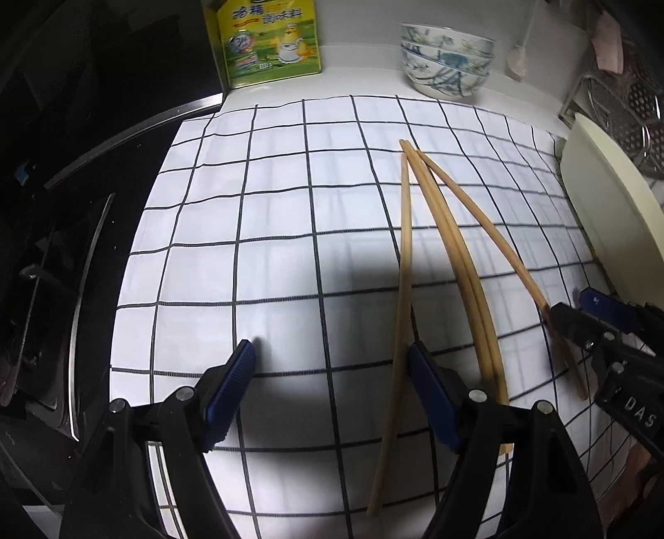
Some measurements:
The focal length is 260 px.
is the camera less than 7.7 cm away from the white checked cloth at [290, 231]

no

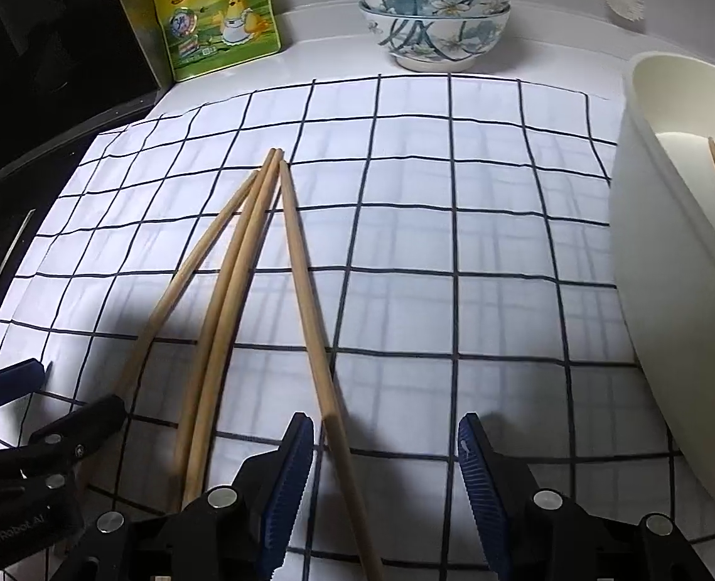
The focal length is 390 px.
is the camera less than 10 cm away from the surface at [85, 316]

no

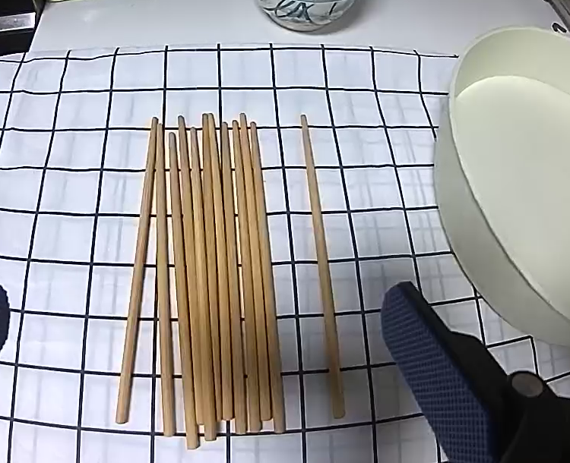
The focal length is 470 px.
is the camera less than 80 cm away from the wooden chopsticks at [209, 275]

yes

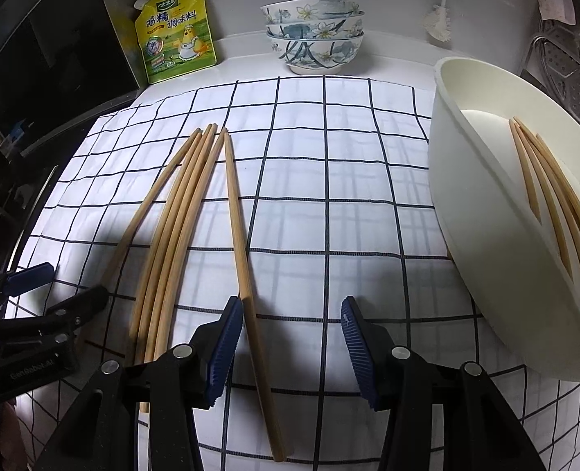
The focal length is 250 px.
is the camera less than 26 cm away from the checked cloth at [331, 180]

yes

